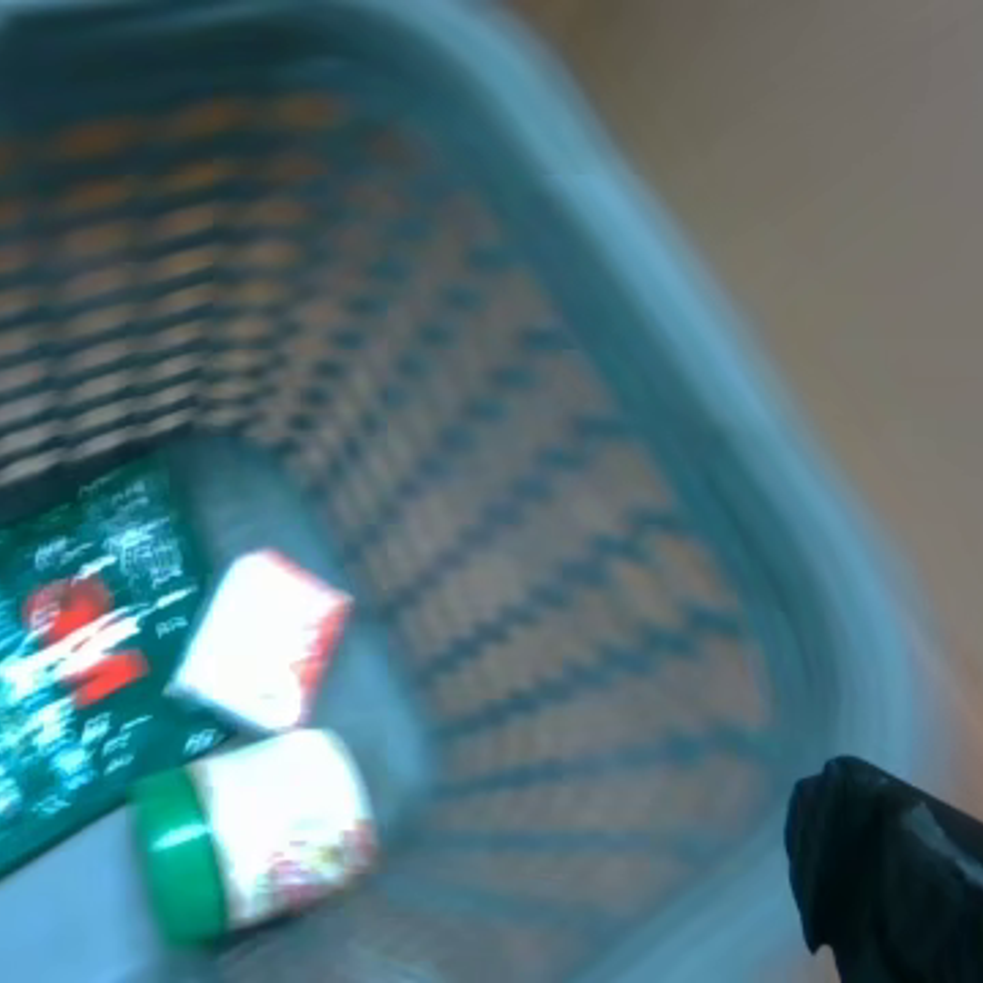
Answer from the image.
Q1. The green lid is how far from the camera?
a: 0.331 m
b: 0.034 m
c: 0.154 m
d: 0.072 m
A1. a

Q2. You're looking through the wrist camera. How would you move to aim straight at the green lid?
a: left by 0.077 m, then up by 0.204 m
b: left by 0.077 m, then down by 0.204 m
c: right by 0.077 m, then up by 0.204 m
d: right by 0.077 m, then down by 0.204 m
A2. b

